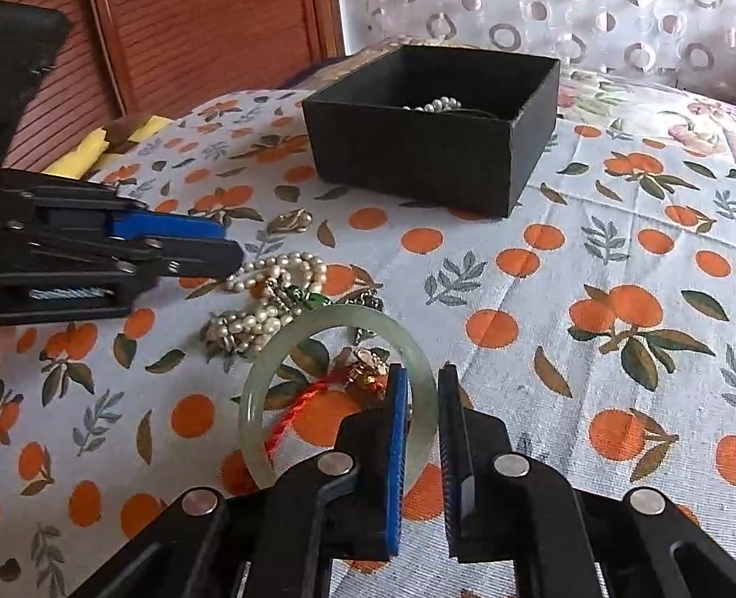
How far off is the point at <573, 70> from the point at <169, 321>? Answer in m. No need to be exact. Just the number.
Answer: 1.32
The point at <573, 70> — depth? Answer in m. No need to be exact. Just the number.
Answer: 1.08
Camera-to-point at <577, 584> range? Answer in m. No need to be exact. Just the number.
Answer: 0.05
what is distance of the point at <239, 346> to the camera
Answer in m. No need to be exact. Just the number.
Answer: 0.19
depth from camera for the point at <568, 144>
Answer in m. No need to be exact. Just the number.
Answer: 0.27
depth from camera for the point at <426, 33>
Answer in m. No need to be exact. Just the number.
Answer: 1.91
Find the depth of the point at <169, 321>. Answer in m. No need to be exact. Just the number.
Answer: 0.21
